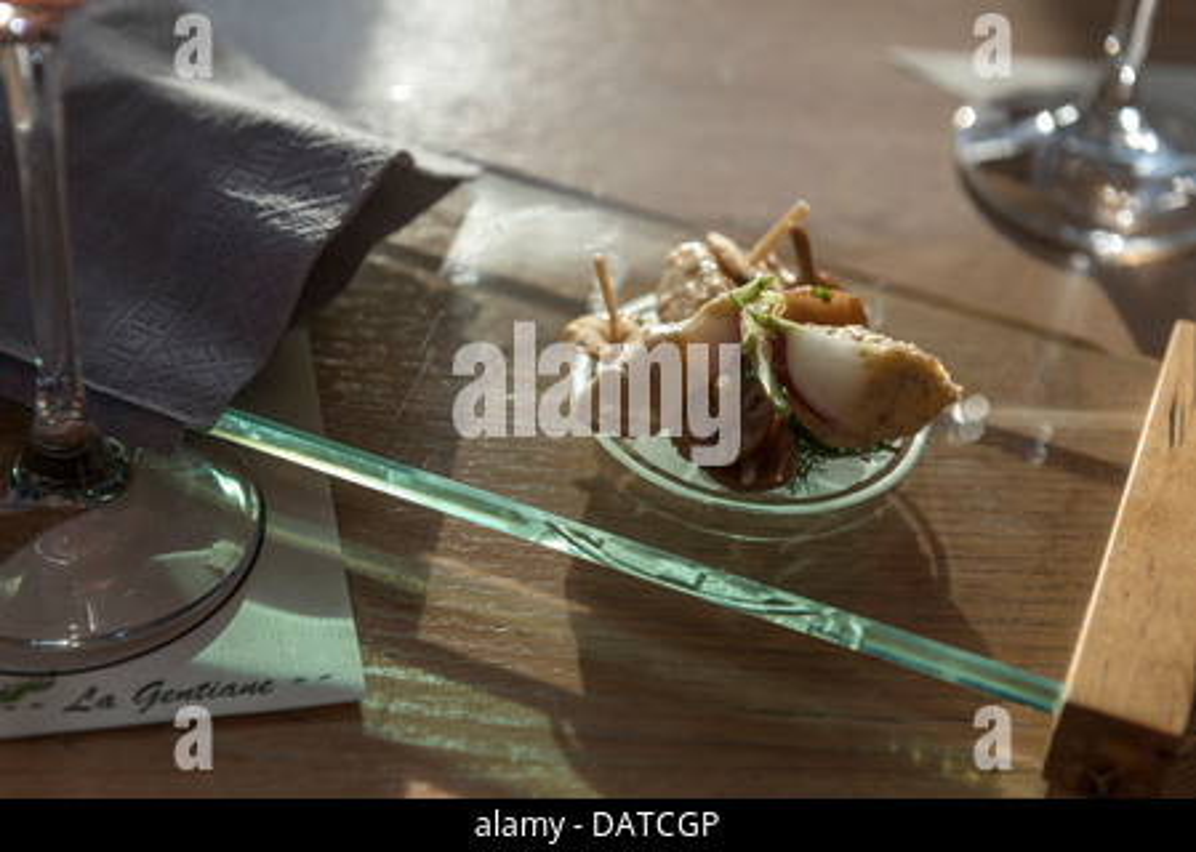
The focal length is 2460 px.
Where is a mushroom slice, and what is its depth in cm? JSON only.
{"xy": [861, 384], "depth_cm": 51.0}
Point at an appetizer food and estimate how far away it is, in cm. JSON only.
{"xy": [776, 358], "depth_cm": 52.0}
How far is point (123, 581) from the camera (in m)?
0.509
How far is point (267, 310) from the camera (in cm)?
55.9
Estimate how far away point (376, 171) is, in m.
0.586
